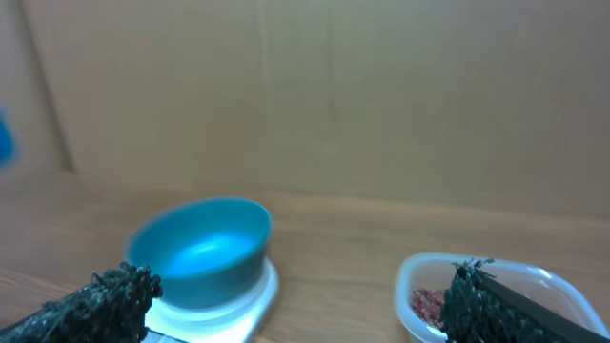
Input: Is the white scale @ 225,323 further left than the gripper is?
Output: yes
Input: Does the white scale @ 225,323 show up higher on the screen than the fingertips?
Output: no
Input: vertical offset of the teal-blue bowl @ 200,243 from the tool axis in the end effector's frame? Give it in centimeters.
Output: down by 20.4 cm
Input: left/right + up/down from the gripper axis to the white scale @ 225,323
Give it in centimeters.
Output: left by 8.5 cm and down by 22.0 cm
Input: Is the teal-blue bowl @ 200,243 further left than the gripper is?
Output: yes
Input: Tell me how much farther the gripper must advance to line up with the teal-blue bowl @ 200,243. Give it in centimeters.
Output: approximately 28.1 cm
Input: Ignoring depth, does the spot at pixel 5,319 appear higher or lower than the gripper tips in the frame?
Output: lower
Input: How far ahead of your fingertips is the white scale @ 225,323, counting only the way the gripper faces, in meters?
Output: approximately 0.163 m
